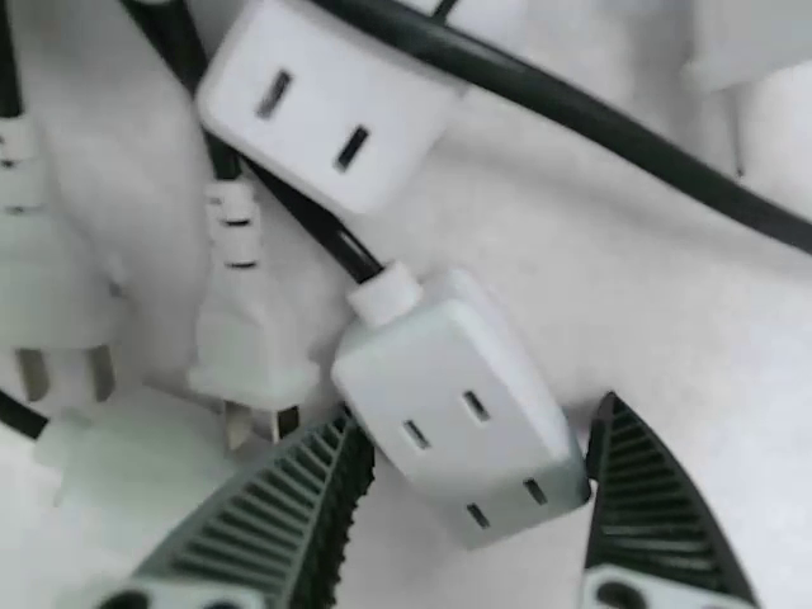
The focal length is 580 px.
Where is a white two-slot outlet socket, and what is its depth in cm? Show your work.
Pixel: (457, 418)
Edges: (391, 462), (536, 372)
Size in pixels = √((536 - 391)² + (462 - 372)²) = 171 px
Actual size ≈ 3.4 cm
Distance = focal length · actual size / size in pixels = 580 · 3.4 / 171 = 11.5 cm
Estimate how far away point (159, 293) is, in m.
0.12
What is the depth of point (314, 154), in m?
0.08
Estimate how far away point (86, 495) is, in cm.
13.4
